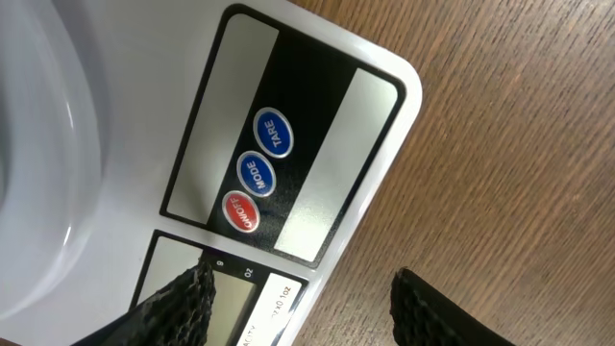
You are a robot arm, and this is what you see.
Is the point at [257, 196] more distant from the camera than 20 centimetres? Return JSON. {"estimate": false}
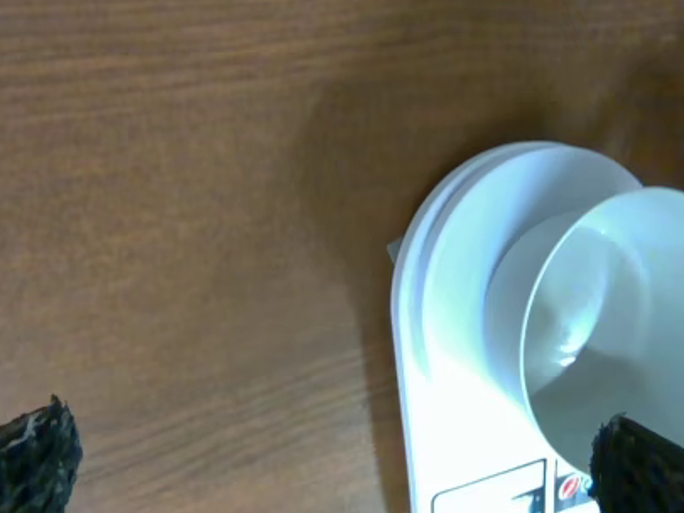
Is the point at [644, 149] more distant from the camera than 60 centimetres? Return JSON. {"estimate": false}
